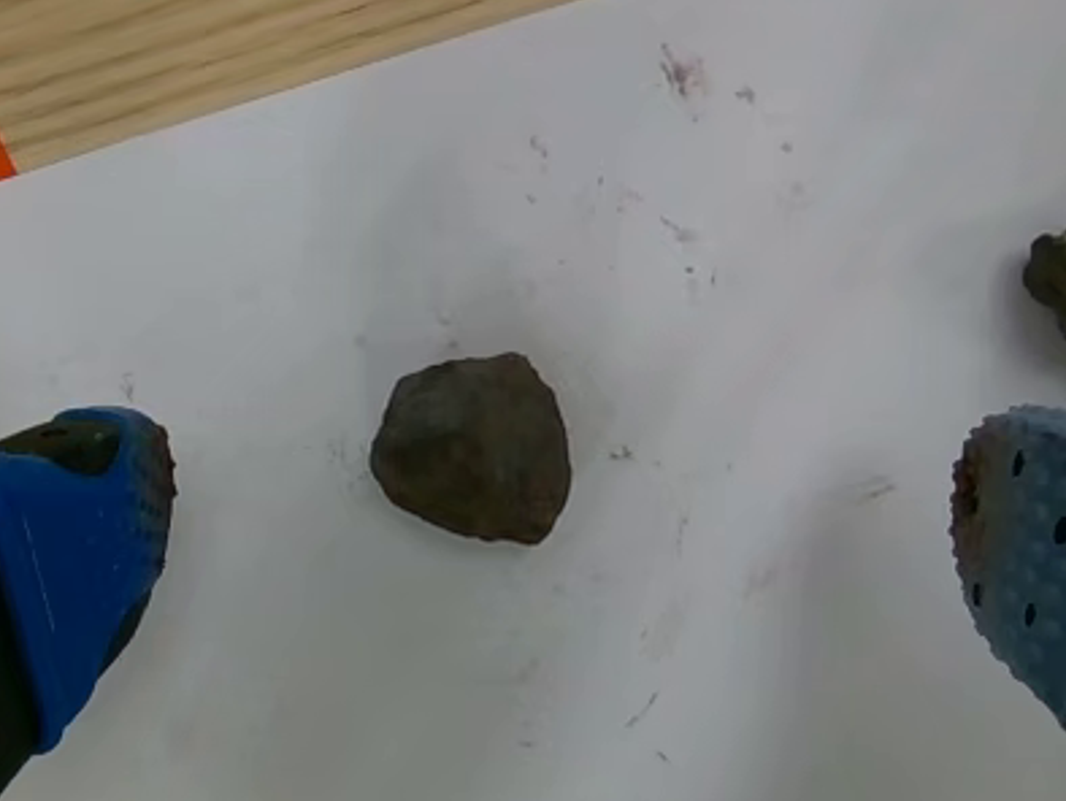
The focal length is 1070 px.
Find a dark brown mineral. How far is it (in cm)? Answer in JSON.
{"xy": [469, 453], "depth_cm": 13.0}
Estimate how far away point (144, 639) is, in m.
0.156
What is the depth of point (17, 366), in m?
0.143
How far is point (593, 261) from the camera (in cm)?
14.0
